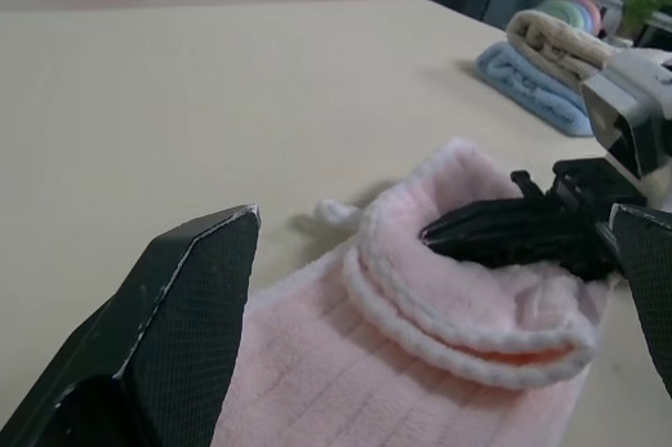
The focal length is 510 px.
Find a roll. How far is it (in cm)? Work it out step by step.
Pixel: (467, 311)
Endpoints: (258, 293), (584, 380)
Size in the image = √((584 − 258)² + (380 − 293)²) = 337 px
True size ≈ 13.6 cm
Depth = focal length × true size / size in the image = 510 × 13.6 / 337 = 20.6 cm
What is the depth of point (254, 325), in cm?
18.3
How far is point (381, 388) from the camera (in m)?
0.17
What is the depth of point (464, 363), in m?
0.18
